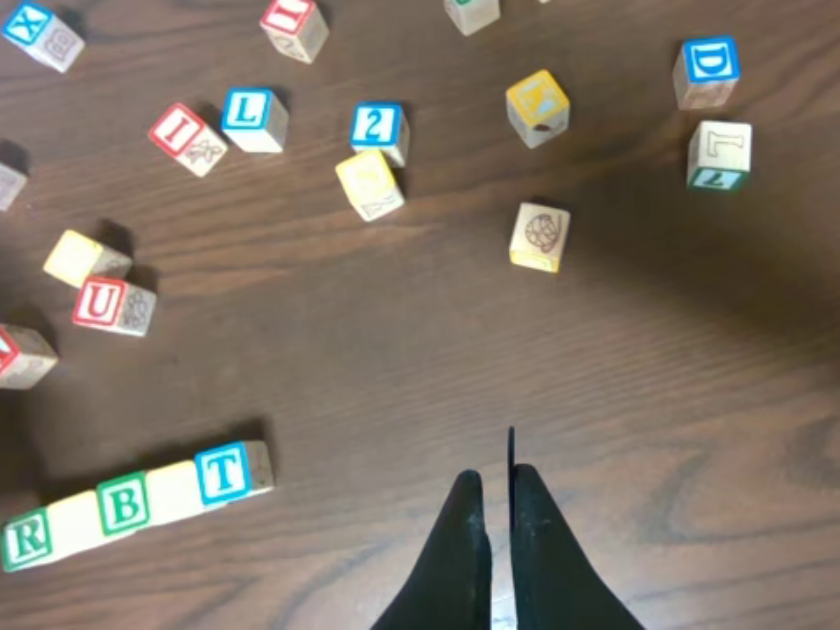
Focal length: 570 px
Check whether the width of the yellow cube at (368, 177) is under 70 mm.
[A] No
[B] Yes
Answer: B
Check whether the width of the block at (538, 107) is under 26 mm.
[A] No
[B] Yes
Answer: A
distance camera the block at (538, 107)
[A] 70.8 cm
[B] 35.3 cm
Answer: B
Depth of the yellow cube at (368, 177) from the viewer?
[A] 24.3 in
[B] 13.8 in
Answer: B
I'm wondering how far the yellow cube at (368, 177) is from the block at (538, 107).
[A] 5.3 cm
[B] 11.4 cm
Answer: B
